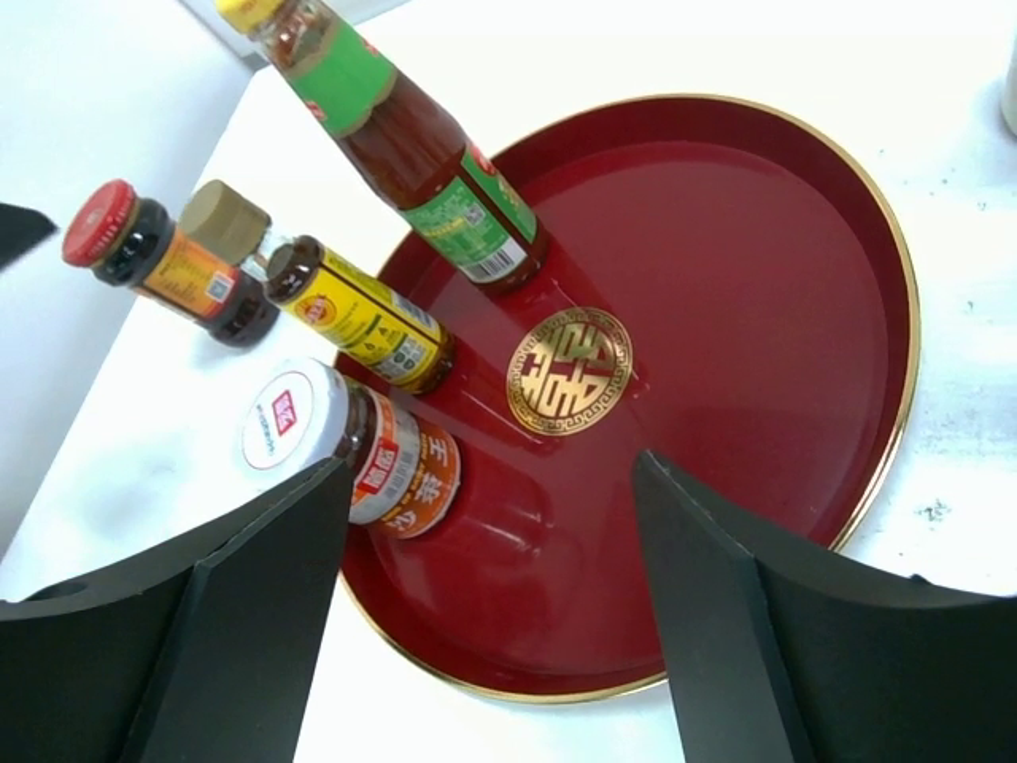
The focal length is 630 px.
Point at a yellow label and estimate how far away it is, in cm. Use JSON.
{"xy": [347, 305], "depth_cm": 30.0}
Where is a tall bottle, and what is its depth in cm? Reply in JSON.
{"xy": [407, 147], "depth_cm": 27.3}
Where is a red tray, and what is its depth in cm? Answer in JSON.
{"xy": [742, 253], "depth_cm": 28.7}
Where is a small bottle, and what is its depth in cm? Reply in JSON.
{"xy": [124, 237], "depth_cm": 40.1}
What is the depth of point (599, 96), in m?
0.391
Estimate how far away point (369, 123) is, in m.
0.263
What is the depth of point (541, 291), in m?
0.346
